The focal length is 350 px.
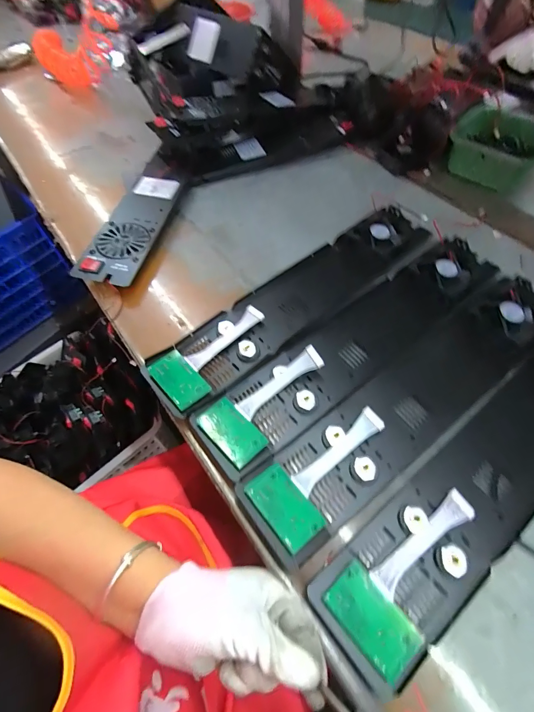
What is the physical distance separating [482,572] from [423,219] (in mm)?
526

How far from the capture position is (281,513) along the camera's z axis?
340 millimetres

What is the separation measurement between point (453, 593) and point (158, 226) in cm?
62.4

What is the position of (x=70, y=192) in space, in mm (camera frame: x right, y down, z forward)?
(-827, -688, 1465)

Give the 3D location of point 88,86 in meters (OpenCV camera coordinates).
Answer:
(-0.519, -0.785, 1.011)

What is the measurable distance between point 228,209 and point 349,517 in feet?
1.887

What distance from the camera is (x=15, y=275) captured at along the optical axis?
1.175 metres

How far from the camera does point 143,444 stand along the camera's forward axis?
87.5 centimetres

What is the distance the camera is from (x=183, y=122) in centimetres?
67.3

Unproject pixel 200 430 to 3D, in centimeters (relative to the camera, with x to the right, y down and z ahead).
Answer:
(-7.6, 8.4, 39.4)

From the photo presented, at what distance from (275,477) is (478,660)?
22.9 cm

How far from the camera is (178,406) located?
406 mm

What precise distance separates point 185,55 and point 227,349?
0.756 metres

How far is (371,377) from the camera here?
0.434 meters

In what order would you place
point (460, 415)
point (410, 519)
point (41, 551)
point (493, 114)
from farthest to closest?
point (493, 114)
point (460, 415)
point (410, 519)
point (41, 551)

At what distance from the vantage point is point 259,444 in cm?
38.2

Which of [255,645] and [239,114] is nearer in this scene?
[255,645]

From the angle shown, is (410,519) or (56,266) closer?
(410,519)

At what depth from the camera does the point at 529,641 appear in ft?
0.989

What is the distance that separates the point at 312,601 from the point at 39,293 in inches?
53.65

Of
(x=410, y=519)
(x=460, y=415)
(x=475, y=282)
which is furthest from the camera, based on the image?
(x=475, y=282)

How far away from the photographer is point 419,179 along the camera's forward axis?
69.3 centimetres

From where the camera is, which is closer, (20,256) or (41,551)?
(41,551)
